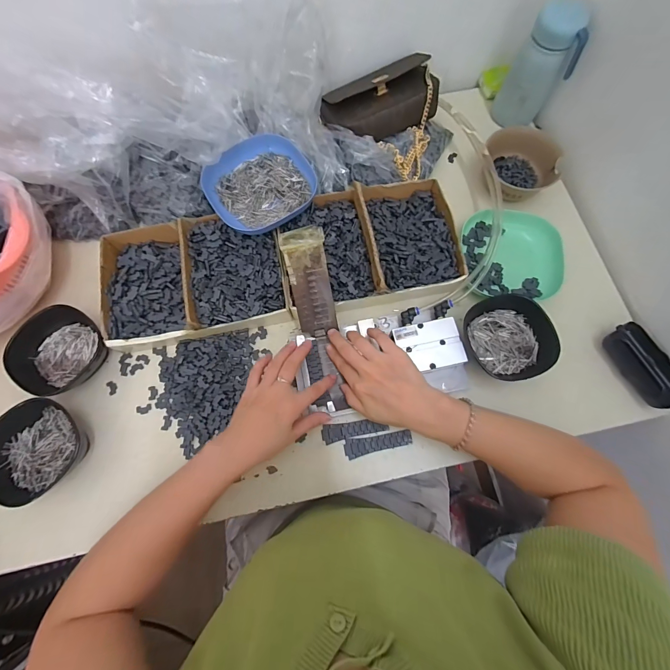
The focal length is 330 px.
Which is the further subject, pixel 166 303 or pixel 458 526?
pixel 458 526

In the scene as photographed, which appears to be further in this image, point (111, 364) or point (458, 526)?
point (458, 526)

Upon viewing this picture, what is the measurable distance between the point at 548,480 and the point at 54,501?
1.862 feet

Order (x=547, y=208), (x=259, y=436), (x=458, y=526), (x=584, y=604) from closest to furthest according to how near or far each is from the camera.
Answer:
(x=584, y=604)
(x=259, y=436)
(x=547, y=208)
(x=458, y=526)

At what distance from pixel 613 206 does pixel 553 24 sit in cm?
25.2

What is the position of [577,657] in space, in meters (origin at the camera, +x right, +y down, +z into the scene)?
(0.147, 0.195, 0.198)

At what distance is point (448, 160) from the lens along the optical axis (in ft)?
1.772

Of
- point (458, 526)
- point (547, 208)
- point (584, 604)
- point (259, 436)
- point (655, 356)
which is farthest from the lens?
point (458, 526)

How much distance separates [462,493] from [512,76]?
36.19 inches

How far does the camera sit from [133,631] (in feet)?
0.982

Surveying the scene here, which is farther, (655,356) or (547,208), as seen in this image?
(547,208)

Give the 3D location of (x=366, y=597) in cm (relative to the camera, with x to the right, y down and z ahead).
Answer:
(2.6, 21.3, 26.6)

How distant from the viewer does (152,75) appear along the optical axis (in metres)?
0.428

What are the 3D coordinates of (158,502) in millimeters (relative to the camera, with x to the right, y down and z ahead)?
(-173, 164, 321)

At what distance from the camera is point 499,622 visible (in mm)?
232

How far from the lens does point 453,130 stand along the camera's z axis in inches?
21.36

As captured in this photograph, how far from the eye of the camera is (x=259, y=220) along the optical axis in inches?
17.88

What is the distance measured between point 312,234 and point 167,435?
12.34 inches

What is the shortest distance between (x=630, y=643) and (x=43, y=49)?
917 millimetres

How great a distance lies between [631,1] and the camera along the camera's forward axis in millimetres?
409

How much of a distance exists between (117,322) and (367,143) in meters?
0.420

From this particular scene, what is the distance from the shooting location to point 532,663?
0.674 ft

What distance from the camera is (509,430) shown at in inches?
14.76
